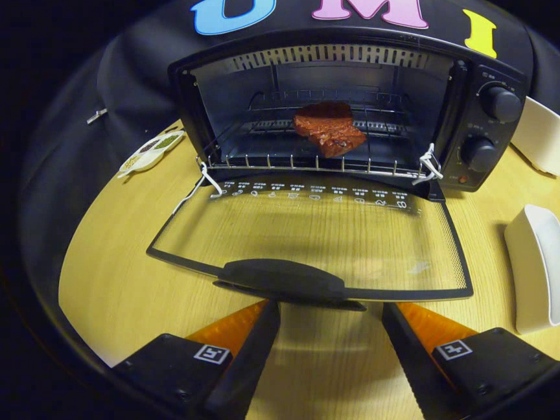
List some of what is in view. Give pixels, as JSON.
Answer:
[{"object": "white oblong dish", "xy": [546, 270]}, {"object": "wire rack", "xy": [308, 163]}, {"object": "black toaster oven", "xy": [478, 80]}]

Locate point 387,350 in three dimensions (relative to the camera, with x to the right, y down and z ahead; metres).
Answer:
(0.072, 0.120, 0.108)

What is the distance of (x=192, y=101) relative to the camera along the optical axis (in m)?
0.179

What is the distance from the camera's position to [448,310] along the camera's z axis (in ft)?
0.369

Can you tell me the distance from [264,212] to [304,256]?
0.243ft

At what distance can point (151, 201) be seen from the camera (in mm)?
314

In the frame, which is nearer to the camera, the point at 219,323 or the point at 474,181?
the point at 219,323

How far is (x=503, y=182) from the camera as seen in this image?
184 mm

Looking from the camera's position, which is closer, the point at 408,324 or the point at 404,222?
the point at 408,324

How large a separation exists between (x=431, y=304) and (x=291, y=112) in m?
0.298

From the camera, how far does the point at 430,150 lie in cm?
15.1

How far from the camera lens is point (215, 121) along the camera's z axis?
0.223m

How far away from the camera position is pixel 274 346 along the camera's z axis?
0.134 metres

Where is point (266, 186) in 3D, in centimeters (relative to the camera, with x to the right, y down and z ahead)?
(-1.6, -3.0, 24.6)

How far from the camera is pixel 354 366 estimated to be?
0.107m

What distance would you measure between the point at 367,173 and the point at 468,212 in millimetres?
139

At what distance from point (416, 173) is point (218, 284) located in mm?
217

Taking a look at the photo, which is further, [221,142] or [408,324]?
[221,142]
